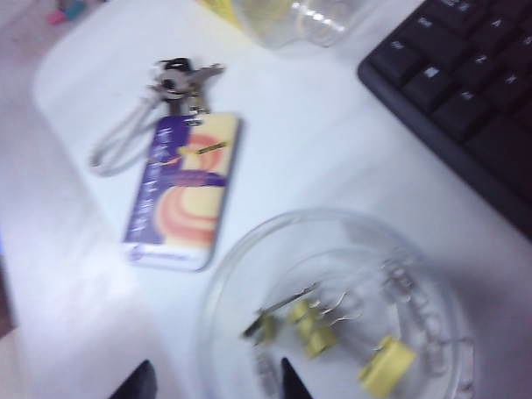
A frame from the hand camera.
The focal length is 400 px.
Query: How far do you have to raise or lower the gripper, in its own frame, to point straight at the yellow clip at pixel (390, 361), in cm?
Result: down 6.7
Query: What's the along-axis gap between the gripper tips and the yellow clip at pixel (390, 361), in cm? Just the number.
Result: 5.4
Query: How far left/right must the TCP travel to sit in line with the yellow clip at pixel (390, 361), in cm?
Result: right 6.6
